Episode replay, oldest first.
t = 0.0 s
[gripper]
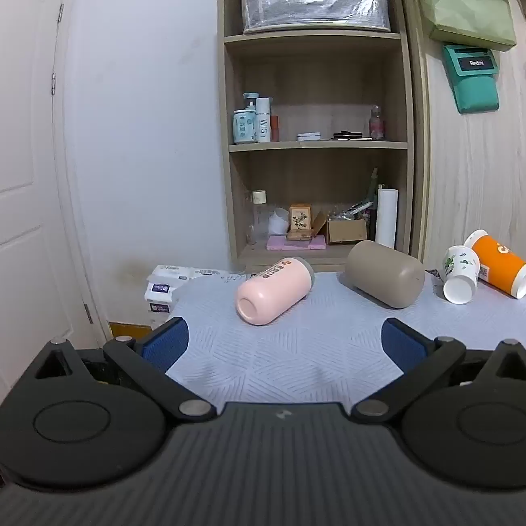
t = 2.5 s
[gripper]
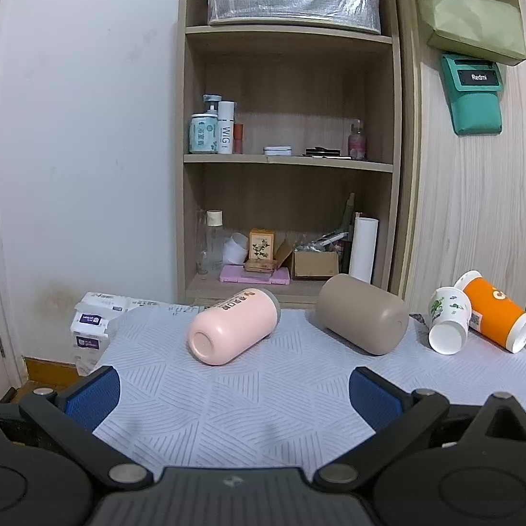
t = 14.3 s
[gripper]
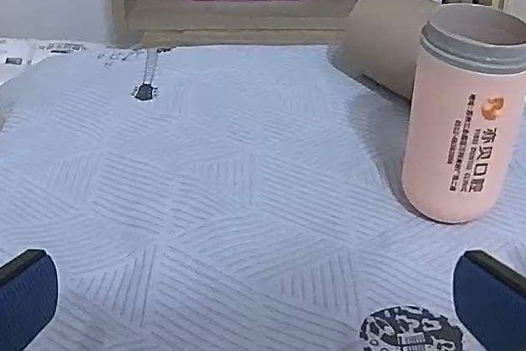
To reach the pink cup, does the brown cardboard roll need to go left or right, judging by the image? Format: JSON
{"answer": "right"}
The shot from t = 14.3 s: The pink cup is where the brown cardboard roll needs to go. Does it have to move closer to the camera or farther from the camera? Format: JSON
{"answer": "closer"}
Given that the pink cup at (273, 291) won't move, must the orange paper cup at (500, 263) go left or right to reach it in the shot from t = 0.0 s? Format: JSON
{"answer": "left"}
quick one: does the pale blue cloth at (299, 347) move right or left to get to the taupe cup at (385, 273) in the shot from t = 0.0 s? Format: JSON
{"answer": "right"}
